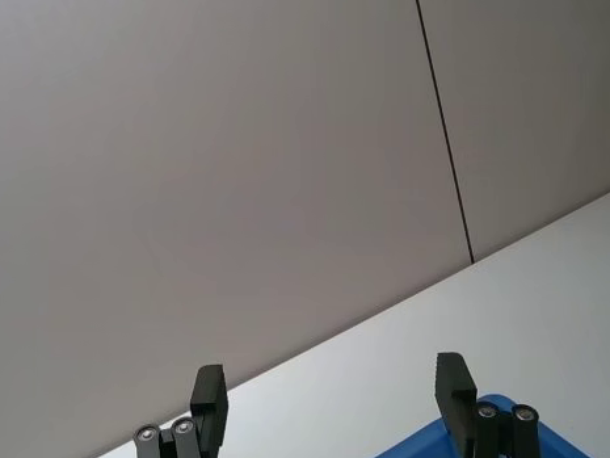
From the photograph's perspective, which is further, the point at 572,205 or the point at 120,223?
the point at 572,205

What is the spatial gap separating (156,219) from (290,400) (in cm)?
23.0

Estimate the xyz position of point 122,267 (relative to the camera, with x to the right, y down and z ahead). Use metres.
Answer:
(-0.182, 0.038, 0.518)

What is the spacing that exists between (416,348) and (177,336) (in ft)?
0.83

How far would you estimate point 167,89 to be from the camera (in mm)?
496

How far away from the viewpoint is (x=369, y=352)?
22.70 inches

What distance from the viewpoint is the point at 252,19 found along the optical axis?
0.51 m

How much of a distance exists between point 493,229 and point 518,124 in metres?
0.14

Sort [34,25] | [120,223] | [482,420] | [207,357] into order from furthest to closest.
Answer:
[207,357]
[120,223]
[34,25]
[482,420]

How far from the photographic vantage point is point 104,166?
1.607ft

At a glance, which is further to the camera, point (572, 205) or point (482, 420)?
point (572, 205)

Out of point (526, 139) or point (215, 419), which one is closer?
point (215, 419)

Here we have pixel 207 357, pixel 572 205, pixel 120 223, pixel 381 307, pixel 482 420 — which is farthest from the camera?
pixel 572 205

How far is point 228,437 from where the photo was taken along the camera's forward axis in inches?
20.21

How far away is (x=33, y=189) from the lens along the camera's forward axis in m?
0.47

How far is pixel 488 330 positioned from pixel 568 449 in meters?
0.24

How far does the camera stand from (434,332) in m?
0.57

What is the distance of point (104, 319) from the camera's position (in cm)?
52.2

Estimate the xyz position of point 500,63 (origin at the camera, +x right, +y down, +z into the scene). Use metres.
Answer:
(0.245, -0.207, 0.637)

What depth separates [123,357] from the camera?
1.768 feet

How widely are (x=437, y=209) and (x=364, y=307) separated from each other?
15.4 cm

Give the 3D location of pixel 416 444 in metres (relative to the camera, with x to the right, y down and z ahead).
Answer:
(0.074, 0.142, 0.349)

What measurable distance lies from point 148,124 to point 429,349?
36.8 cm
